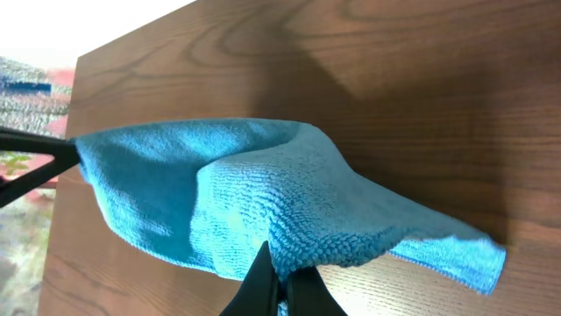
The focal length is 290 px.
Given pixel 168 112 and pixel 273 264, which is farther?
pixel 168 112

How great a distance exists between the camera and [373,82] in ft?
0.969

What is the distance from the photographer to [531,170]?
0.215 meters

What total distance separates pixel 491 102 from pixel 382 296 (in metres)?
0.196

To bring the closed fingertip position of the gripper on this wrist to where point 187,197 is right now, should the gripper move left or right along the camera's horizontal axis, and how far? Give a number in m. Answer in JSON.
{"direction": "left", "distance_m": 0.070}

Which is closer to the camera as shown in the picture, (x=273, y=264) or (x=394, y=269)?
(x=273, y=264)

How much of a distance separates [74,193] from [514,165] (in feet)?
2.767

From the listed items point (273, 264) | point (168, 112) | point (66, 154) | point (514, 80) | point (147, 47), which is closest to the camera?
point (273, 264)

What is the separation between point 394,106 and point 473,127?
70mm

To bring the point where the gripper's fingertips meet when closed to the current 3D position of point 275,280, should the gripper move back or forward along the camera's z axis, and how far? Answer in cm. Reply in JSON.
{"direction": "back", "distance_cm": 2.7}

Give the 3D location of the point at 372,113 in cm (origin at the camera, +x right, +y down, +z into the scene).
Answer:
(9.7, -4.4, 29.3)

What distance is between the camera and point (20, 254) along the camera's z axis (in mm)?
901

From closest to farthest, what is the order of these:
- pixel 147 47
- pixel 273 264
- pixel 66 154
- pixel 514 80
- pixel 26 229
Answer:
1. pixel 273 264
2. pixel 66 154
3. pixel 514 80
4. pixel 147 47
5. pixel 26 229

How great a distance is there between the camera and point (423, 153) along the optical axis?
260 millimetres

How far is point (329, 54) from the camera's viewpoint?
1.084 feet

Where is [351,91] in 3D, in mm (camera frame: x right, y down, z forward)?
(80, -70, 308)

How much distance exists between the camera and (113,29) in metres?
0.656

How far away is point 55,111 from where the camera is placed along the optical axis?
96.2 centimetres

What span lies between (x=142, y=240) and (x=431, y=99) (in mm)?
275

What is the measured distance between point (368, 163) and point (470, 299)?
139 millimetres

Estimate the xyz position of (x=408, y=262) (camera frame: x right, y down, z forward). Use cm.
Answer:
(11.8, 9.6, 25.6)

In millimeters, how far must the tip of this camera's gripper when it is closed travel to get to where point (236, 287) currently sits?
309

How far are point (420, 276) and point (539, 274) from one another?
0.081 meters

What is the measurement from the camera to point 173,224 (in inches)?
8.50

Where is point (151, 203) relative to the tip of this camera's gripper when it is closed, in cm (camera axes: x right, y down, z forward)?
(-9.5, 0.0, 11.9)

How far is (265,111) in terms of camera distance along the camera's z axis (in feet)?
1.231

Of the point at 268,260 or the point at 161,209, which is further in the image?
the point at 161,209
